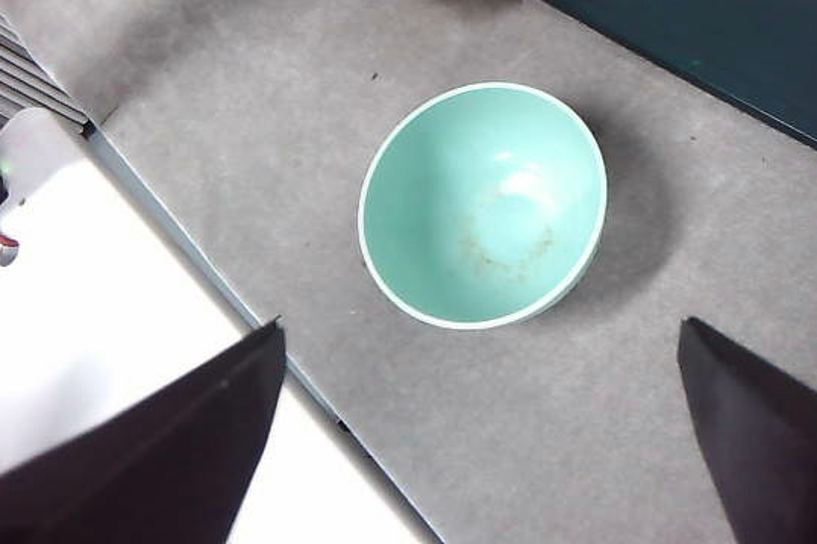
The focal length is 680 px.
**Question:** What's the approach-axis offset to the bowl located at <481, 203> from the fingertips, in millimeters?
**Answer:** Approximately 234 millimeters.

